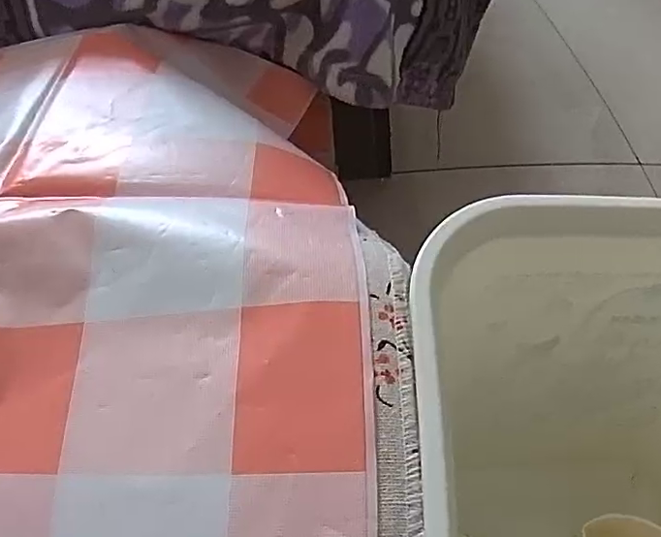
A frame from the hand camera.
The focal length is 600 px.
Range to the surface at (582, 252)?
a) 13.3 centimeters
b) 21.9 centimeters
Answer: b
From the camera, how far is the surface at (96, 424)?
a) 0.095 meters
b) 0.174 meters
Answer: b
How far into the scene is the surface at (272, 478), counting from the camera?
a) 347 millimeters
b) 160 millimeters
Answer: b
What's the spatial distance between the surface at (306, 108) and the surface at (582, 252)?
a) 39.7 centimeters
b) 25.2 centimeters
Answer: b
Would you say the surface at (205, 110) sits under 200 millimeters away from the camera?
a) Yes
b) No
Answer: b
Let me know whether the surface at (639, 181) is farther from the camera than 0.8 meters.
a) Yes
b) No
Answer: b
